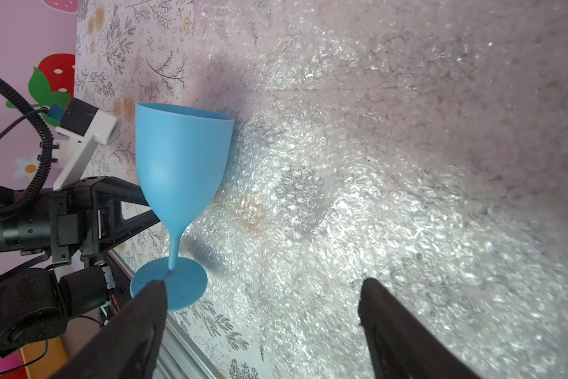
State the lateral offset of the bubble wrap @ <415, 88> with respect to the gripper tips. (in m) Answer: 0.096 metres right.
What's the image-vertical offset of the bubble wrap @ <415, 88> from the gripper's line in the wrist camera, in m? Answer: 0.054 metres up.
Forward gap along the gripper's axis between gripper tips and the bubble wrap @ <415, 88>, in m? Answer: Roughly 0.095 metres.
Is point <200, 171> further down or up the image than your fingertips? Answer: Up.
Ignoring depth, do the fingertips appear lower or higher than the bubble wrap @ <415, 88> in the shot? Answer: Lower.
